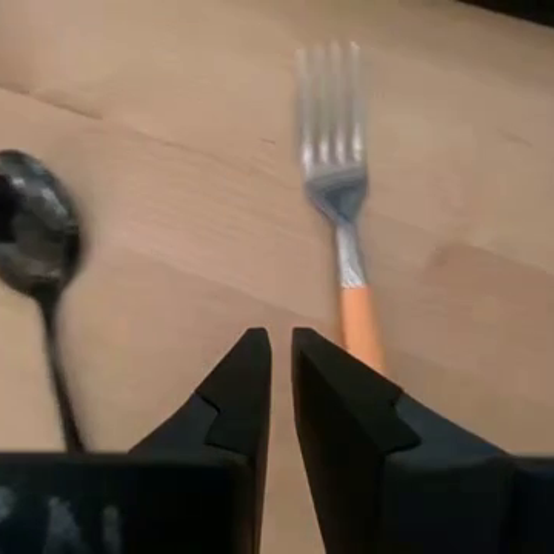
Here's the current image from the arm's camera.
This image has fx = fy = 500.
If the image is turned a quarter turn clockwise, does the orange-handled fork at pixel (345, 200) end up higher or lower than the dark spoon at pixel (34, 245)?
Answer: Lower.
If the two objects switched spots, which would shift right in the camera's view, the orange-handled fork at pixel (345, 200) or the dark spoon at pixel (34, 245)?
Answer: The dark spoon.
